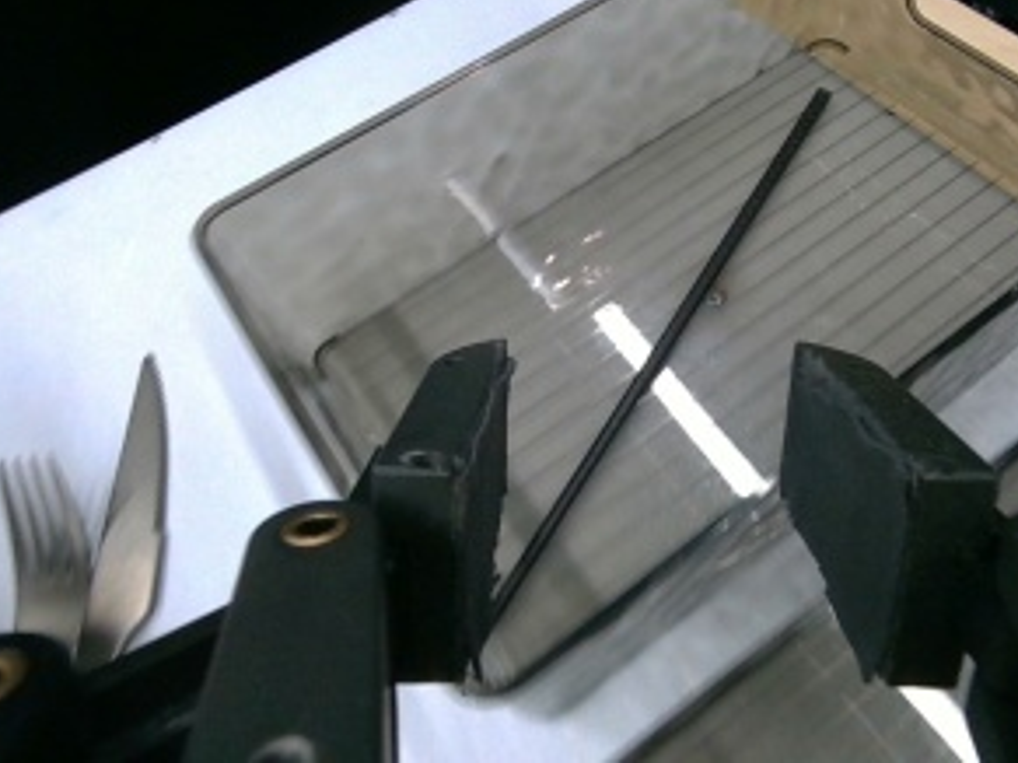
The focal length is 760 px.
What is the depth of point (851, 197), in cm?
28.2
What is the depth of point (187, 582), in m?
0.24
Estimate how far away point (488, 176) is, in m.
0.27
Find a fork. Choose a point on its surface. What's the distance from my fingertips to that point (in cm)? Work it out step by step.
Where the fingertips would meet: at (633, 387), depth ≈ 11.2 cm
Fork: at (47, 519), depth ≈ 24.7 cm
Ahead = object depth − fingertip depth = 24.7 − 11.2 = 13.5 cm
Right of the fingertips ≈ -18.1 cm
Down from the fingertips ≈ 5.1 cm
Total distance = √(ahead² + right² + down²) = √(13.5² + (-18.1)² + 5.1²) = 23.1 cm
